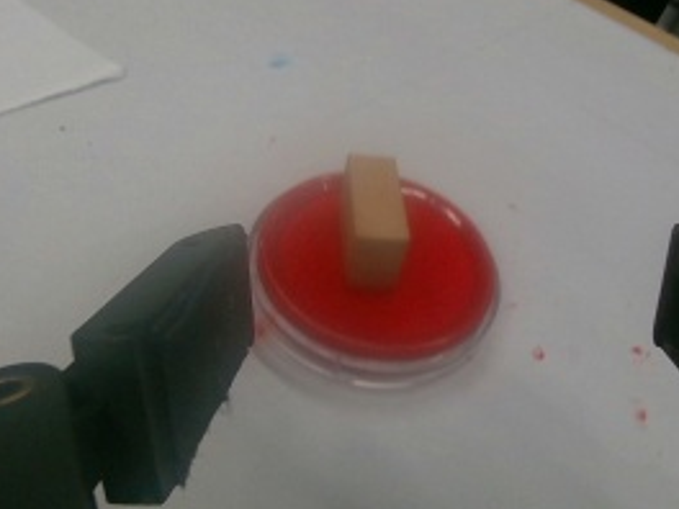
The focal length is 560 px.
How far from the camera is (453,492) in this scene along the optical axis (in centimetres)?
14.4

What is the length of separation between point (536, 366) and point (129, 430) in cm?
13.8

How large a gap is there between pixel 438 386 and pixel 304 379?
0.129ft

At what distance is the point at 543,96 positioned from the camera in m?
0.295

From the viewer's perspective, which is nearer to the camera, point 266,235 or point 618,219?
point 266,235

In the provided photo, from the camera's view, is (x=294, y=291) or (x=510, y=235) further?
(x=510, y=235)

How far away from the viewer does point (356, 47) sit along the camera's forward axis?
0.292 metres

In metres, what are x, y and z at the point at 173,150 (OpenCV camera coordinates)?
(-0.060, -0.039, 0.215)

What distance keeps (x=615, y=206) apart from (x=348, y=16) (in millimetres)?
180

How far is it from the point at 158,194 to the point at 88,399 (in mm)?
139

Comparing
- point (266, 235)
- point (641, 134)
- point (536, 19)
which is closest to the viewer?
point (266, 235)

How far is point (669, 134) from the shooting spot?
0.292 m

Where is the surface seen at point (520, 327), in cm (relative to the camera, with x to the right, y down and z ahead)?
(6.1, 2.5, 18.4)

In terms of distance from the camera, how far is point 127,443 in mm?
69

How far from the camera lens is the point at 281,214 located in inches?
7.10

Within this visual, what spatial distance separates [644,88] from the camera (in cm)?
32.5

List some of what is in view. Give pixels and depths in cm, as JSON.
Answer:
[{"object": "red dish", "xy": [374, 320], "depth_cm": 15.7}, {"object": "block", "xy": [374, 219], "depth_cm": 15.0}]

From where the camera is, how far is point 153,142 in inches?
8.49
